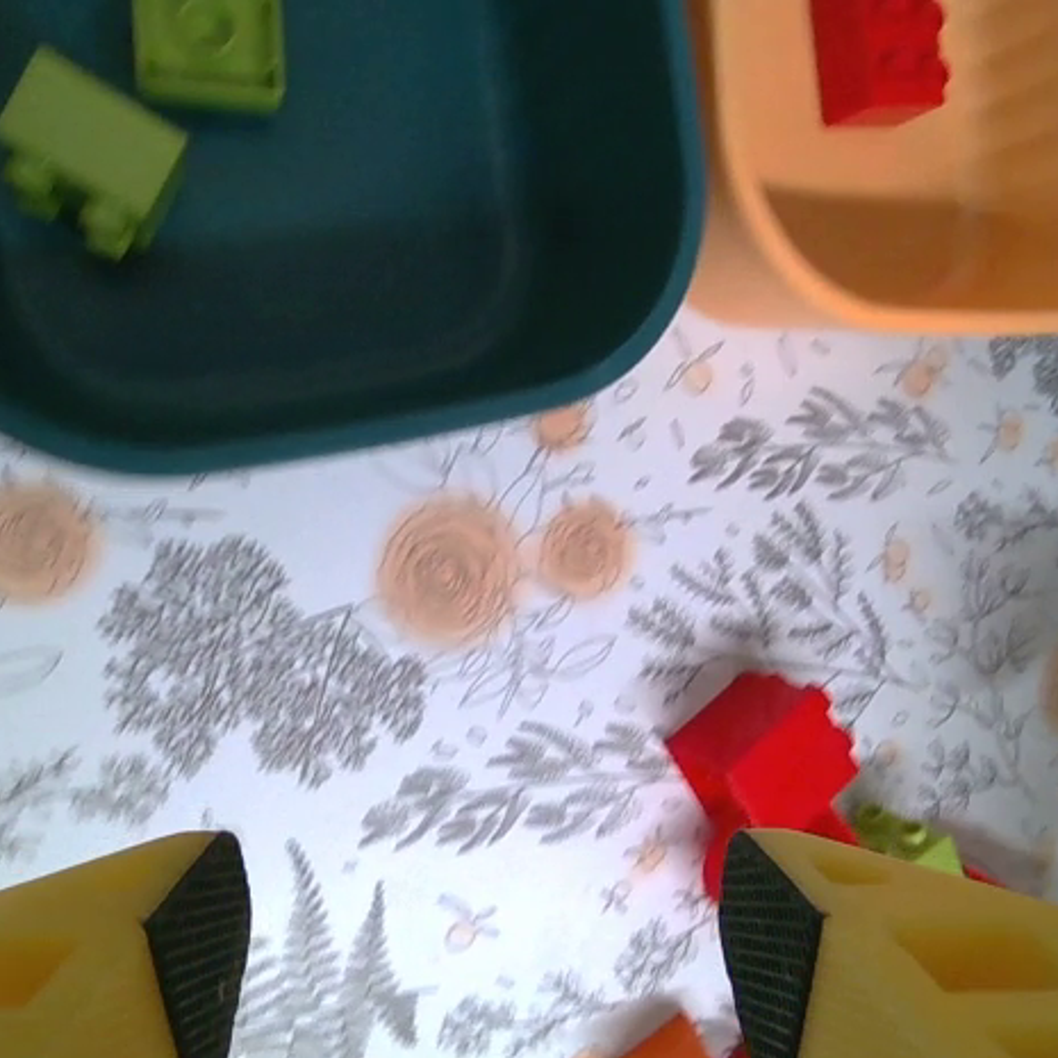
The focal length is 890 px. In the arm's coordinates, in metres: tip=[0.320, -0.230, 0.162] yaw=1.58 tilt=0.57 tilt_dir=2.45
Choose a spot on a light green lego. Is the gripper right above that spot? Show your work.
Light green lego: at (92, 153)
Spot straight below the gripper: (264, 670)
Offset right in the image ≈ -0.038 m
Offset up in the image ≈ 0.112 m
Image right, in the arm's axes = (cos(yaw), sin(yaw)) = (cos(1.58), sin(1.58)) = (-0.009, 1.000)
Image up, in the arm's axes = (-sin(yaw), cos(yaw)) = (-1.000, -0.009)
Move = offset right × image right + offset up × image up = -0.038 × (-0.009, 1.000) + 0.112 × (-1.000, -0.009) = (-0.112, -0.039) m
New position = tip + move = (0.320, -0.230) + (-0.112, -0.039) = (0.208, -0.269) m
Distance to move = √((-0.112)² + (-0.039)²) = 0.119 m
Lined up (within 0.02 m)? 0.119 ≥ 0.02, so no
